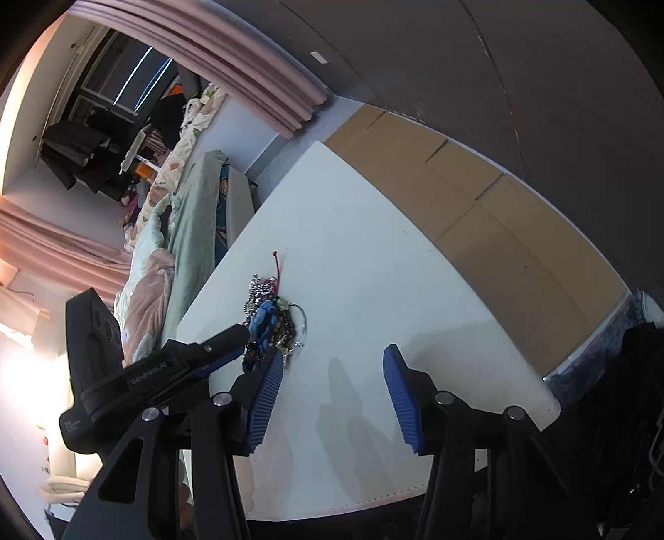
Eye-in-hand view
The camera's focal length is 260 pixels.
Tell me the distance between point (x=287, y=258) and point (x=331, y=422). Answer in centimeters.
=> 16.2 centimeters
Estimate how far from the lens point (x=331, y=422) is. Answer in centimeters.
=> 15.0 centimeters
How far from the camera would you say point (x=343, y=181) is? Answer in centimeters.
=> 23.7 centimeters
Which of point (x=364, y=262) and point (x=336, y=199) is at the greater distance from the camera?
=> point (x=336, y=199)
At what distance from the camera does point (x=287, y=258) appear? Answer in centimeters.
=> 25.7 centimeters
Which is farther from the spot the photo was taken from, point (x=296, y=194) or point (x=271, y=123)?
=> point (x=271, y=123)
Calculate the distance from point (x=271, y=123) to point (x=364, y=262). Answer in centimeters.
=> 156.6 centimeters
